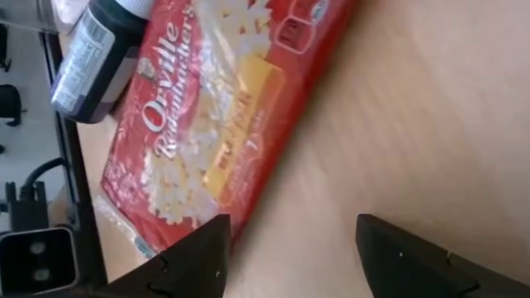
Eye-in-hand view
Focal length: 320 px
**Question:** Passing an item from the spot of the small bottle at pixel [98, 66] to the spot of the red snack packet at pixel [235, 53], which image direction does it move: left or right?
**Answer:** right

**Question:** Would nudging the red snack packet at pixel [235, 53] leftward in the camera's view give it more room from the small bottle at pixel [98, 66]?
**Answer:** no

